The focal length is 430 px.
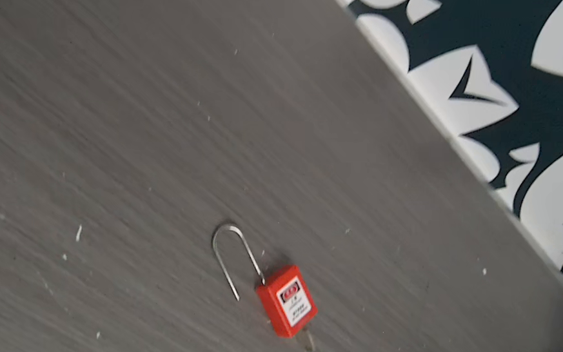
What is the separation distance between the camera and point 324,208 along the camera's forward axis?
452 millimetres

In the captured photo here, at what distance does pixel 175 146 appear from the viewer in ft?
1.161

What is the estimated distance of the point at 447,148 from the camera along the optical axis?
0.626m

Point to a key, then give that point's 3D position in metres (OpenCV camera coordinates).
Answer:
[307,342], at (0.023, 0.145, 0.402)

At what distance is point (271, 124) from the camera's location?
428mm

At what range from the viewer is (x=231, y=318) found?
1.167ft

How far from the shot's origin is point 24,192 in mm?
270

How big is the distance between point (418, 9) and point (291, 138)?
0.788 feet

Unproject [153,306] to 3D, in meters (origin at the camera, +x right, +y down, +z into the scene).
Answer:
(-0.097, 0.093, 0.313)

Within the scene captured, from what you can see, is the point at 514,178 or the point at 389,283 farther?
the point at 514,178

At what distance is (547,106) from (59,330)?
0.603 meters

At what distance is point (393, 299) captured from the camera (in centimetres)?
49.3

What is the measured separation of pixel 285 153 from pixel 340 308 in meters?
0.155

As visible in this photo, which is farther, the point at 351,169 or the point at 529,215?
the point at 529,215

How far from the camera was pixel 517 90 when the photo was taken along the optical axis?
0.595 m

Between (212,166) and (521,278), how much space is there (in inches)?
21.04

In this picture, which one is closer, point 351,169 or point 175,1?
point 175,1

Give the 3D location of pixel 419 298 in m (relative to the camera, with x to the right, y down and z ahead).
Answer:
(0.155, 0.134, 0.525)
